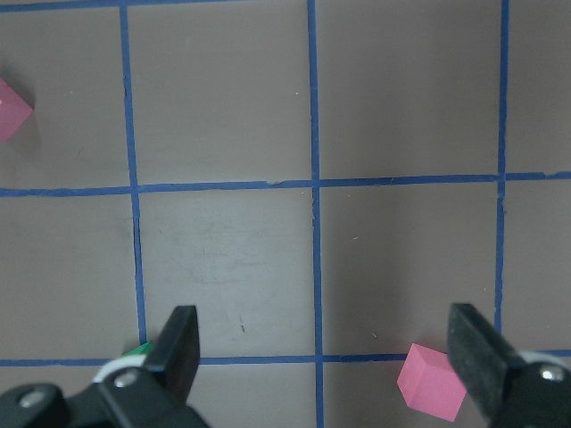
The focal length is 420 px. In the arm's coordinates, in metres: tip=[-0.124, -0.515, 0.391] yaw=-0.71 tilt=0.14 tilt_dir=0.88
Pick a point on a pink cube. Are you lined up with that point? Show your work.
Pink cube: pixel (431, 387)
Where the gripper would land: (309, 221)
Gap right in the image ≈ 0.145 m
Gap up in the image ≈ -0.197 m
Image right, in the arm's axes = (cos(yaw), sin(yaw)) = (cos(-0.71), sin(-0.71)) = (0.758, -0.652)
Image up, in the arm's axes = (-sin(yaw), cos(yaw)) = (0.652, 0.758)
Move = gap right * image right + gap up * image up = 0.145 * (0.758, -0.652) + (-0.197) * (0.652, 0.758) = (-0.019, -0.244) m
New position = tip + move = (-0.124, -0.515) + (-0.019, -0.244) = (-0.143, -0.759) m
Distance to move = sqrt((-0.019)^2 + (-0.244)^2) = 0.245 m
Lined up (within 0.02 m)? 0.245 >= 0.02, so no
